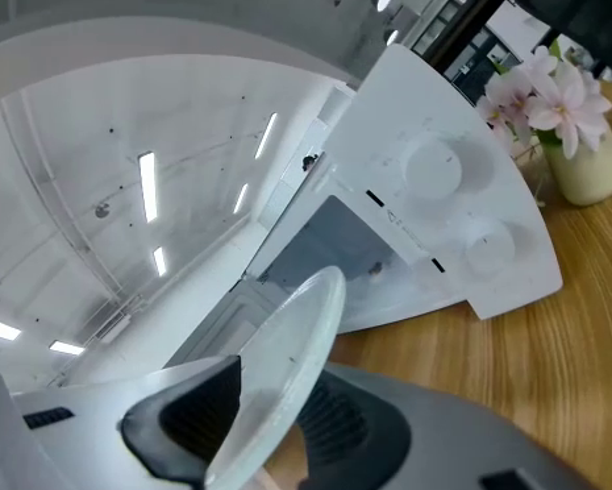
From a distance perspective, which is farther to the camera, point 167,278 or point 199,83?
point 167,278

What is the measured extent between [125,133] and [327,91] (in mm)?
3788

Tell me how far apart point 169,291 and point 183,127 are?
346.3 cm

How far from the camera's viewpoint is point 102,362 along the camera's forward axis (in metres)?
2.216

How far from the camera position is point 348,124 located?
0.132 metres

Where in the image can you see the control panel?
(446, 208)

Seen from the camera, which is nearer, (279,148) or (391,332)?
(391,332)

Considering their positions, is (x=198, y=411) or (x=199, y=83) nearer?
(x=198, y=411)

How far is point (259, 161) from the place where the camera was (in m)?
4.655

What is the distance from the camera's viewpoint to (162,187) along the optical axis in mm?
2619

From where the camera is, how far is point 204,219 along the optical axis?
4330 mm

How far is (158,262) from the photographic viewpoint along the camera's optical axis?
3190mm

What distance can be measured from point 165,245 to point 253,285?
4182mm

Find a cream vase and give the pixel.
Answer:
[586, 167]

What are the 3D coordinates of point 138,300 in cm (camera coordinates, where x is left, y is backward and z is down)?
(351.3, -319.4, 116.7)

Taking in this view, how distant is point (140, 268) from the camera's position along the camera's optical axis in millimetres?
3150

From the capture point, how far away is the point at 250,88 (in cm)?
285.9

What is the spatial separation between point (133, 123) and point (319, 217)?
8.890ft

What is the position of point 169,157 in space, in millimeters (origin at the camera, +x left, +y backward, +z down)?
(2001, -2444, -1380)
